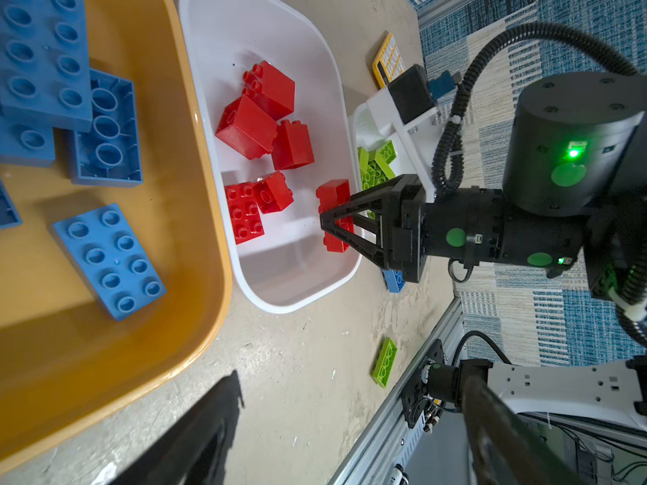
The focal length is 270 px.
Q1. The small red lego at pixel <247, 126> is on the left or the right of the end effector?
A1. left

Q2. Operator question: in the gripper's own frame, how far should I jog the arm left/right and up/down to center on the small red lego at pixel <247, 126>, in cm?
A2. 8.9 to the left, 6.1 up

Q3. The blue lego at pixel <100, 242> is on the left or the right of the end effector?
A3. left

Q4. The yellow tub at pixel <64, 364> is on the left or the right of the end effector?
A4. left

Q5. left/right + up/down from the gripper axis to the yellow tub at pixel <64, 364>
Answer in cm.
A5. 17.0 to the left, 4.9 down

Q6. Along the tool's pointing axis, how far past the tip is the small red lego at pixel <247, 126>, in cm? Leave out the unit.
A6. 19.4

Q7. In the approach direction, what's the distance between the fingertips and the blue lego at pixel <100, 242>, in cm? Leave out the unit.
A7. 8.9

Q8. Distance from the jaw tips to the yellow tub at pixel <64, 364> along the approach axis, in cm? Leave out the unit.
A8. 5.4

